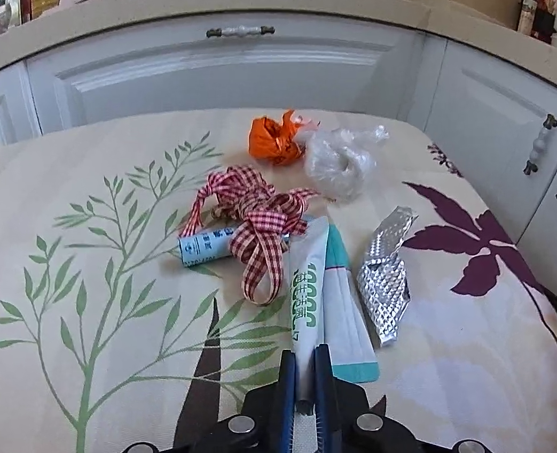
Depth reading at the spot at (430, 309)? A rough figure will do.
15cm

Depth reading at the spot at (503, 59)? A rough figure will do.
43cm

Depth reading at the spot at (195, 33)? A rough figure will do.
49cm

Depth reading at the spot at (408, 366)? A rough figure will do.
13cm

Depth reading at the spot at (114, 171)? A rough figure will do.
26cm

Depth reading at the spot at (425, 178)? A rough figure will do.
26cm

